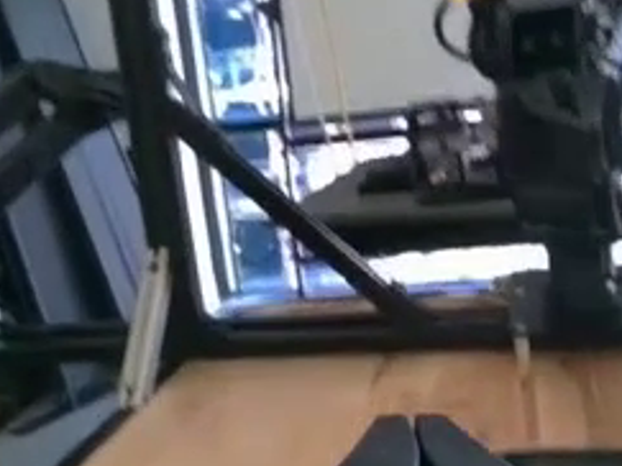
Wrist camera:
<question>Please tell me the depth of the point at (236, 195) as seen from the camera. (Unit: cm) Just the number.</question>
<answer>79.1</answer>
<question>How far off is the point at (226, 300) from whoever took this picture, in cm? Just the number.</question>
<answer>79.0</answer>
<question>hey which is further back, the point at (326, 80) or the point at (98, 183)</question>
<answer>point at (326, 80)</answer>
